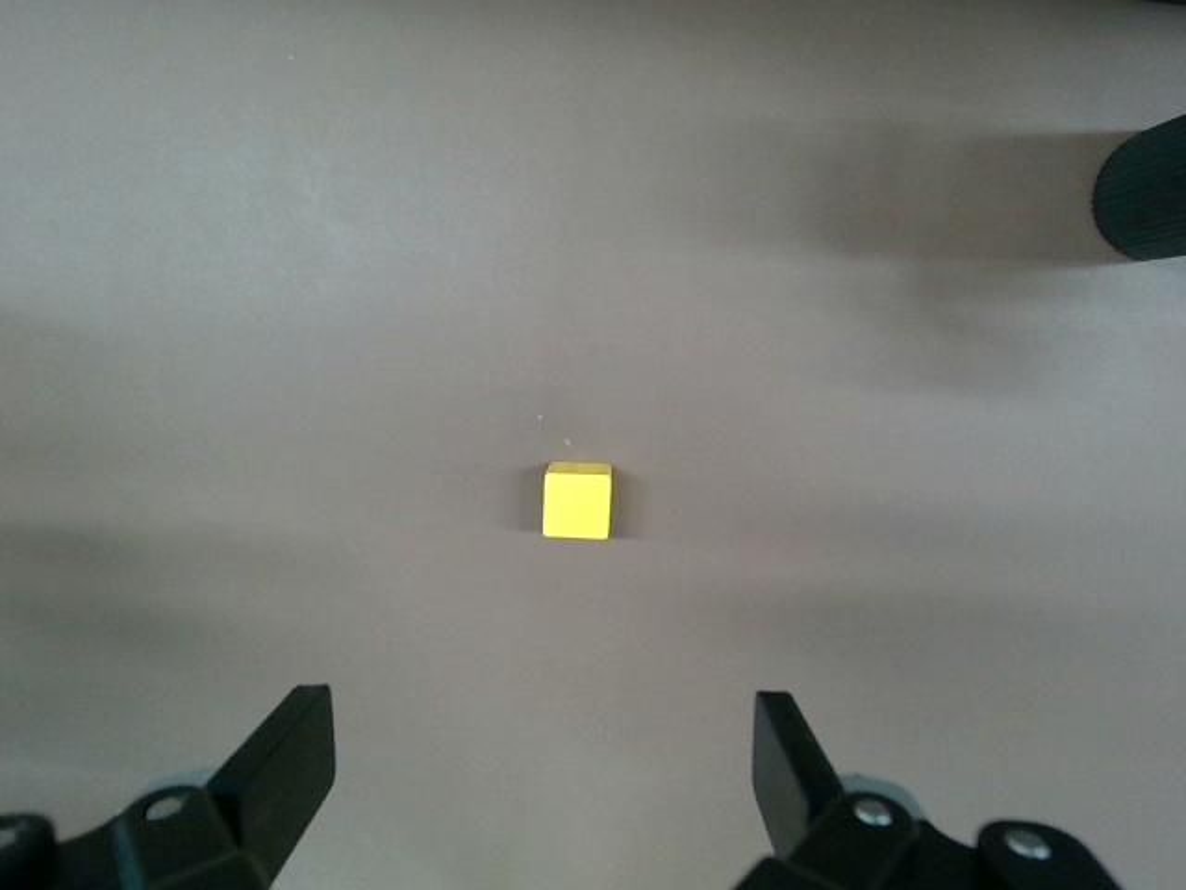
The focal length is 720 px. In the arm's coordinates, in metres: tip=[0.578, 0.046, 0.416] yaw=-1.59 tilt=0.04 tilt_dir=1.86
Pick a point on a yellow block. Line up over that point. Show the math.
Yellow block: at (579, 490)
Going straight down, the gripper lands at: (598, 455)
Error right in the image ≈ -0.013 m
Error up in the image ≈ -0.018 m
Image right, in the arm's axes = (cos(yaw), sin(yaw)) = (cos(-1.59), sin(-1.59)) = (-0.019, -1.000)
Image up, in the arm's axes = (-sin(yaw), cos(yaw)) = (1.000, -0.019)
Move = error right * image right + error up * image up = -0.013 * (-0.019, -1.000) + (-0.018) * (1.000, -0.019) = (-0.018, 0.013) m
Target = tip + move = (0.578, 0.046) + (-0.018, 0.013) = (0.560, 0.059) m
Length of the move = sqrt((-0.018)^2 + 0.013^2) = 0.022 m
Lined up before the move (within 0.02 m)? 0.022 >= 0.02, so no
